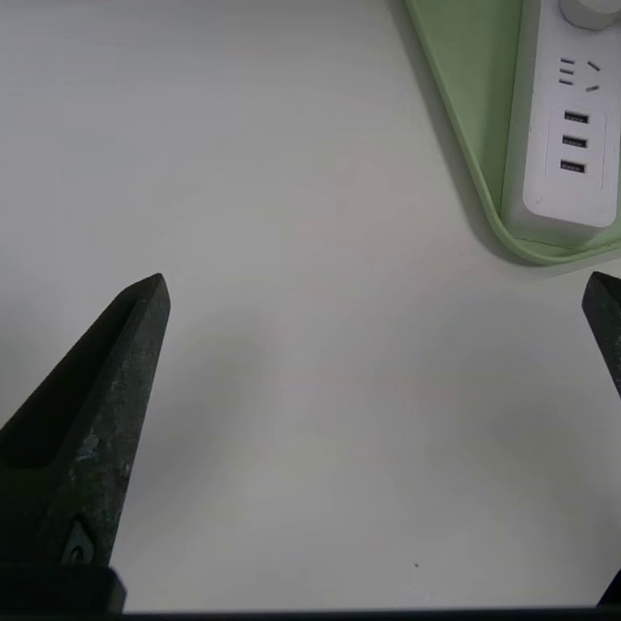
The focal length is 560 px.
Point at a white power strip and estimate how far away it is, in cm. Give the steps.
Location: (567, 96)
Edge pixels: (511, 118), (620, 127)
Size in pixels = sqrt((620 - 511)**2 + (127 - 118)**2) = 109 px
True size ~ 5.4 cm
Depth = focal length * true size / size in pixels = 560 * 5.4 / 109 = 27.7 cm
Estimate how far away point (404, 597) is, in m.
0.258
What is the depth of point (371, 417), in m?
0.275
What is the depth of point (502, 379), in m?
0.284
